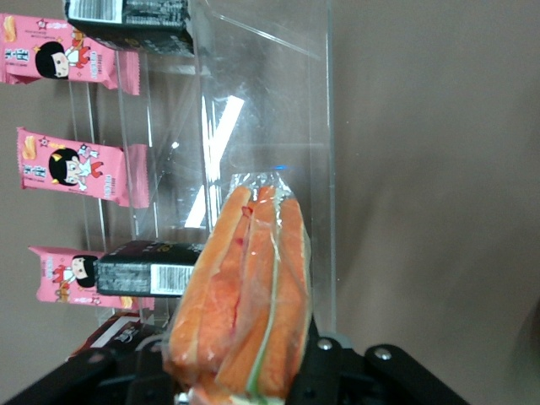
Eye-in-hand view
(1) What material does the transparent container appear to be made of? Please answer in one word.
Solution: Plastic
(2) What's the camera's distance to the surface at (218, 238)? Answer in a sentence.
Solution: From the viewpoint of this photo, the surface at (218, 238) is 14.1 cm away.
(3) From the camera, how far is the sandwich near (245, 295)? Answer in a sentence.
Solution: Measured from the camera, the sandwich near (245, 295) is 11.6 cm away.
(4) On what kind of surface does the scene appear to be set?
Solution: A plain greyish-brown surface
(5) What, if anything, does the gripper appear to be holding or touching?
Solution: A sandwich in clear wrapping
